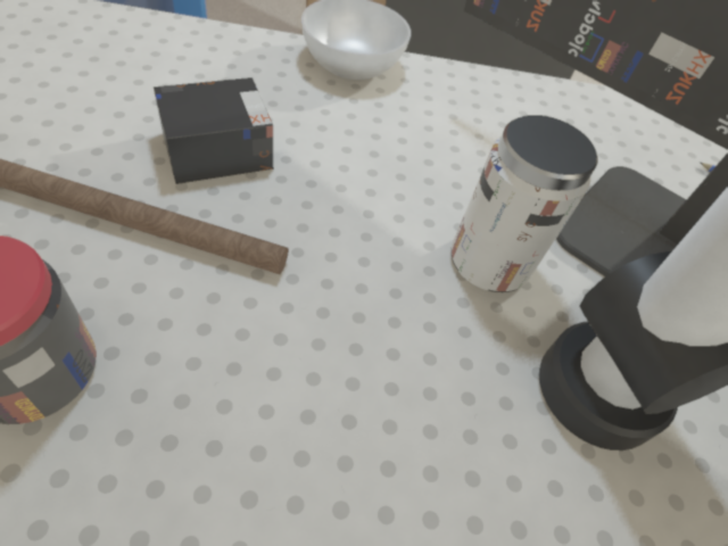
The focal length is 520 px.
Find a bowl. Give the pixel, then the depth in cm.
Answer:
(354, 35), 68.3 cm

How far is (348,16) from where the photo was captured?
26.52 inches

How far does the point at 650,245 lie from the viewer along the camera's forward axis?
52.5 cm

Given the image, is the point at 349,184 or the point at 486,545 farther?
the point at 349,184

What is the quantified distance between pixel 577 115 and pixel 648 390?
1.481ft

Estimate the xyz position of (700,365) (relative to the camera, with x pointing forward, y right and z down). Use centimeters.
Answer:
(30.2, 19.4, 5.4)

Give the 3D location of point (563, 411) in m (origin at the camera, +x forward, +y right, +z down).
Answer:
(0.392, 0.150, 0.104)

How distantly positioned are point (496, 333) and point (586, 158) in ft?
0.520

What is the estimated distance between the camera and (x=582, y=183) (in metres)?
0.377

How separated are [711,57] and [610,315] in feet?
0.791

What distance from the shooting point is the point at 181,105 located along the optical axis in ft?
1.602

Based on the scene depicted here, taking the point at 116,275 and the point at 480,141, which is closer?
the point at 116,275

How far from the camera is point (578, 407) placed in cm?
37.9

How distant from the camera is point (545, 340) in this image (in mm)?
450

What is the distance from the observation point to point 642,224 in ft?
1.780

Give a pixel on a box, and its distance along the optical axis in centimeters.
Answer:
(215, 129), 47.5 centimeters

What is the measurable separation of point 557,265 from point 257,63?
42.8 cm

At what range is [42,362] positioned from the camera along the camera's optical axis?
1.031ft

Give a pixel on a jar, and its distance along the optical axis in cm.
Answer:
(522, 201), 38.4 cm

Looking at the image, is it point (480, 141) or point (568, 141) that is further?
point (480, 141)
